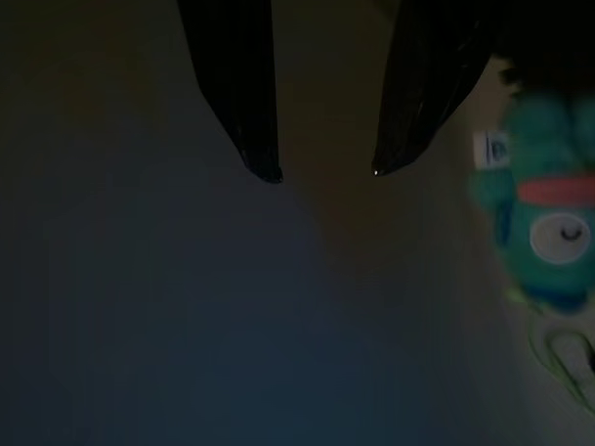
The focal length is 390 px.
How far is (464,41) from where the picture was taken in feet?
0.230

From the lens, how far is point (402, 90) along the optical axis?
0.089 metres

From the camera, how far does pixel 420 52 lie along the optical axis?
3.01 inches

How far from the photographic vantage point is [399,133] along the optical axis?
0.315 feet

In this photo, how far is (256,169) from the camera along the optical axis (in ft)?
0.318

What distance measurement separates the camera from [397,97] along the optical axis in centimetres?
9.2

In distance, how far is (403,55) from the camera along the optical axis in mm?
84

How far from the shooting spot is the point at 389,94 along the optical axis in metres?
0.097
